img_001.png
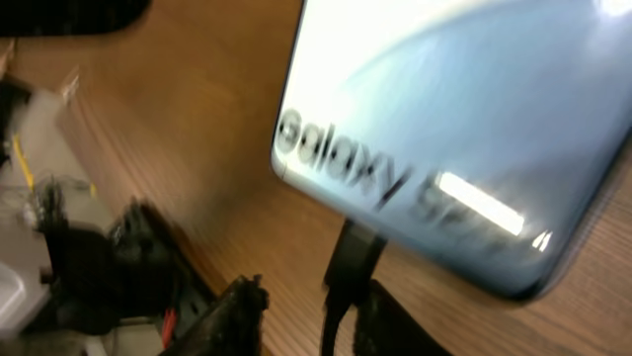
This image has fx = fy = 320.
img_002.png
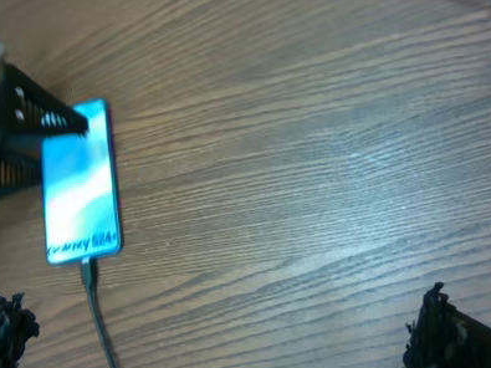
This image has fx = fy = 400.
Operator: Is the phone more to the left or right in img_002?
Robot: Left
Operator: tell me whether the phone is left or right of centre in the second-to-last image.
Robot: Right
